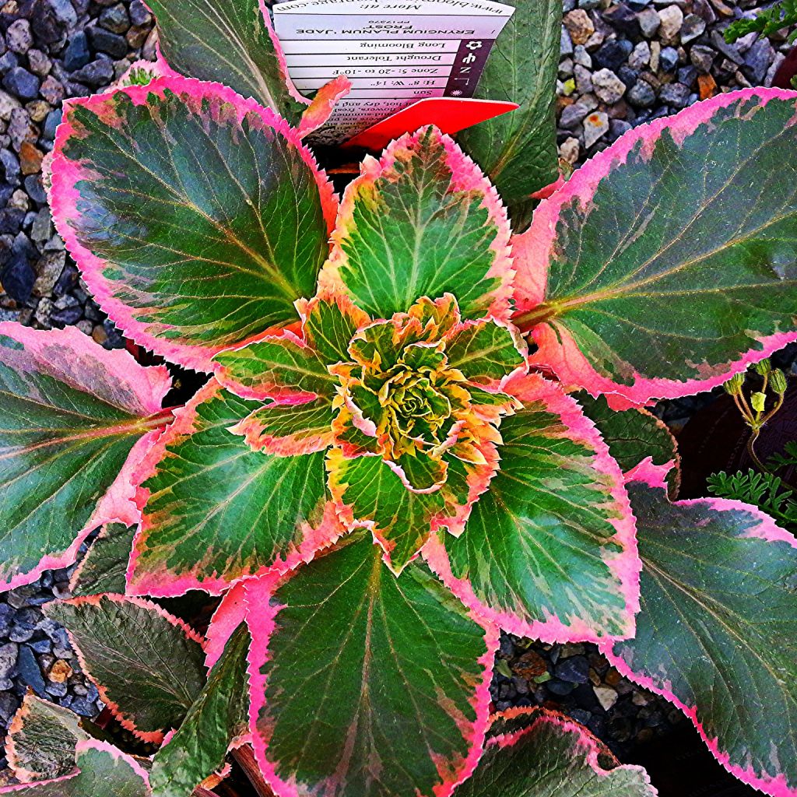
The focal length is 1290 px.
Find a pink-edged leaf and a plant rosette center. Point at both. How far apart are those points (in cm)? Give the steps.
Pink-edged leaf: pixel (191, 213), depth: about 31.4 cm
Plant rosette center: pixel (387, 409), depth: about 31.2 cm
Gap across the image: about 6.8 cm
Depth gap = 31.4 - 31.2 = 0.2 cm
Total distance = sqrt(gap across the image^2 + depth gap^2) = sqrt(6.8^2 + 0.2^2) = 6.8 cm
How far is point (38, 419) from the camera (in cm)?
35.3
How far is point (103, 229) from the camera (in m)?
0.307
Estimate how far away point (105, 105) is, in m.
0.300
